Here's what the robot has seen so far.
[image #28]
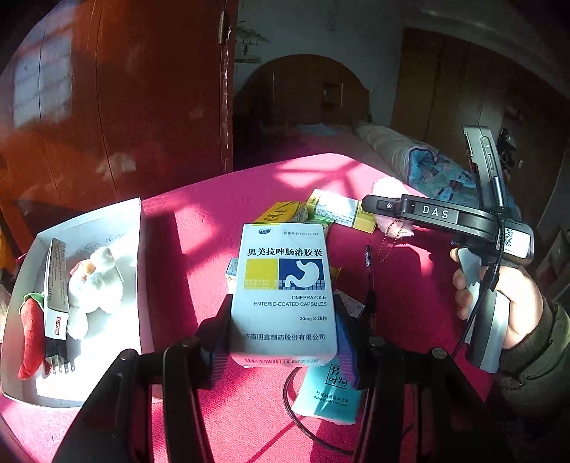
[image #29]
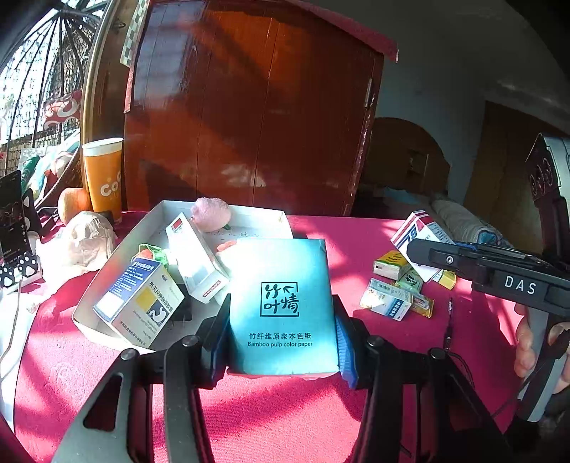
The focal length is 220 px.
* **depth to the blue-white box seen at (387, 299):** 26.3 centimeters.
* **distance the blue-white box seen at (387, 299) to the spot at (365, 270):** 10.6 centimeters.
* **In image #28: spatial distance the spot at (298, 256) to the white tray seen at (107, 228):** 35.3 centimeters.
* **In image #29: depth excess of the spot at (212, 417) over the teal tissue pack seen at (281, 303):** 4.0 centimeters.
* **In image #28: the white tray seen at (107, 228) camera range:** 28.7 centimeters.
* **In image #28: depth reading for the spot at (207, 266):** 26.0 centimeters.
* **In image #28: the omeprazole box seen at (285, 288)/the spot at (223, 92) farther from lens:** The spot at (223, 92).
